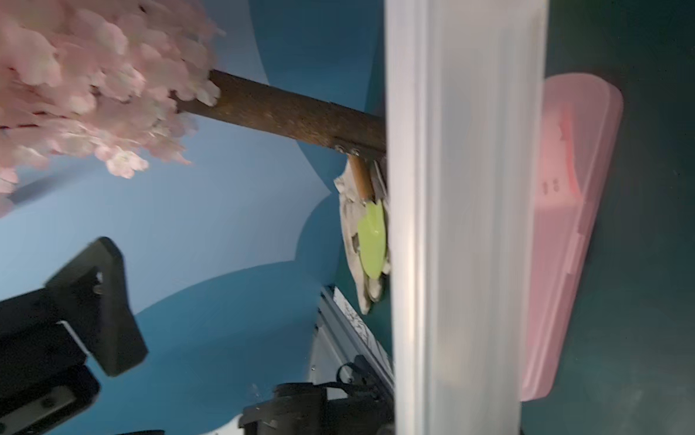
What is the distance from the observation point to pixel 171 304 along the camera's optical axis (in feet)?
2.357

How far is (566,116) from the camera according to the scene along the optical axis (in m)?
0.249

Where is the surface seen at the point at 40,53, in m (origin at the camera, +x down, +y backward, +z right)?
(-0.113, -0.352, -0.220)

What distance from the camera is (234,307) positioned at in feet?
2.437

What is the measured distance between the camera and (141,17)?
0.383 meters

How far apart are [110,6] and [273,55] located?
1.007ft

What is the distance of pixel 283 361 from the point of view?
2.589 feet

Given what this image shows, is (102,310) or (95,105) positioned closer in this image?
(102,310)

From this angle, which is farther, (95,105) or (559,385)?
(95,105)

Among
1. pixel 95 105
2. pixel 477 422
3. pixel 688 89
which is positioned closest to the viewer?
pixel 477 422

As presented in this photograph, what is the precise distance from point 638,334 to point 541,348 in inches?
2.48

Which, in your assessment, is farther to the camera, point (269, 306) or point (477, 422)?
point (269, 306)

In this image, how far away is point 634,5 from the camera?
22.4 cm

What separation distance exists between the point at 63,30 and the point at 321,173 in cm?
39.9

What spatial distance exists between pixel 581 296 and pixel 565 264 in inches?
0.98

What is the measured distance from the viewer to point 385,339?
49.8 centimetres

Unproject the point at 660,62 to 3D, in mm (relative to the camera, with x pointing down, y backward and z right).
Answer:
(-87, -203, 187)

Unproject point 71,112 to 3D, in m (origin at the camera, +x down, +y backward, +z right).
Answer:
(-0.082, -0.393, -0.224)

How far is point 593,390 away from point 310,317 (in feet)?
1.986

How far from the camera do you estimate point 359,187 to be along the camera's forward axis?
567 millimetres

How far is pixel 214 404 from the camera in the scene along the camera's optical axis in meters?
0.785

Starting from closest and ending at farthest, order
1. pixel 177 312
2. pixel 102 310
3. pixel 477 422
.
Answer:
pixel 477 422 < pixel 102 310 < pixel 177 312

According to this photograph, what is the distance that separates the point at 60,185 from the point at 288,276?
333mm
